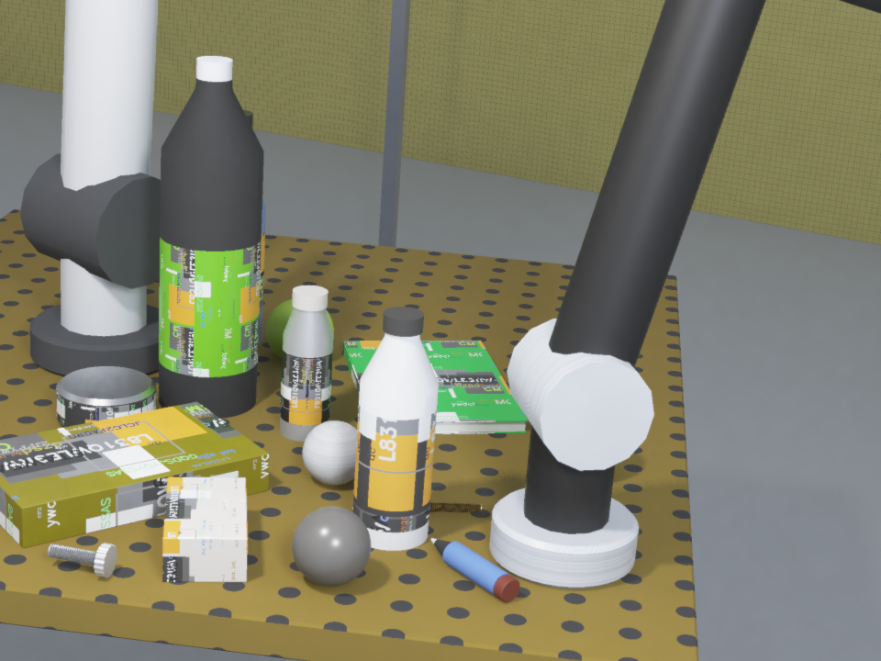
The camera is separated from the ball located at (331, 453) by 4 feet.
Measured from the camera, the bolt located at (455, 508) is 4 feet away.
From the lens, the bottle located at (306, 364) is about 5 feet away.
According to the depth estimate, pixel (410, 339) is 4 feet from the camera.
